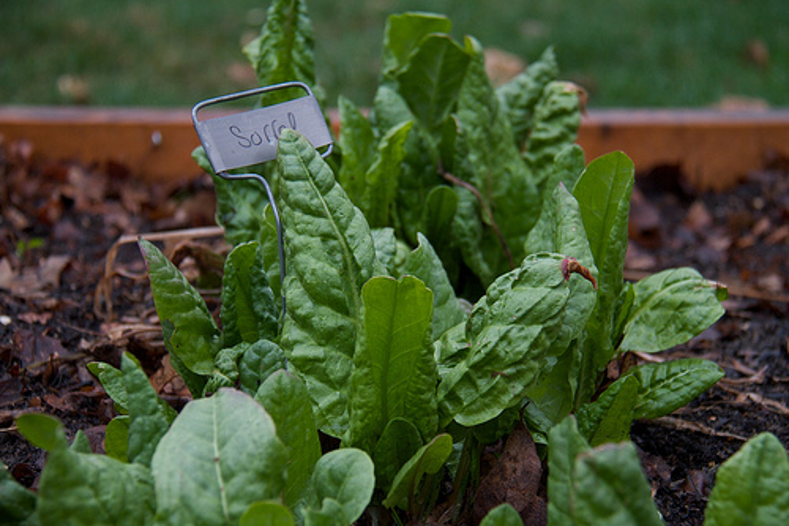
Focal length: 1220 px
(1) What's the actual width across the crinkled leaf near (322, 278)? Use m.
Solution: 0.057 m.
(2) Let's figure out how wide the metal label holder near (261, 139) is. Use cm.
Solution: 9.0 cm.
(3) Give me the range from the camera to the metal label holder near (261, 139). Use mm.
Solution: 820 mm.
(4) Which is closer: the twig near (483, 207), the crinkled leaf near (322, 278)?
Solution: The crinkled leaf.
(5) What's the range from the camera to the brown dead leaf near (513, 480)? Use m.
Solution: 0.737 m.
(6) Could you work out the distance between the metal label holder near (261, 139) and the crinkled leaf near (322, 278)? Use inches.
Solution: 5.3 in.
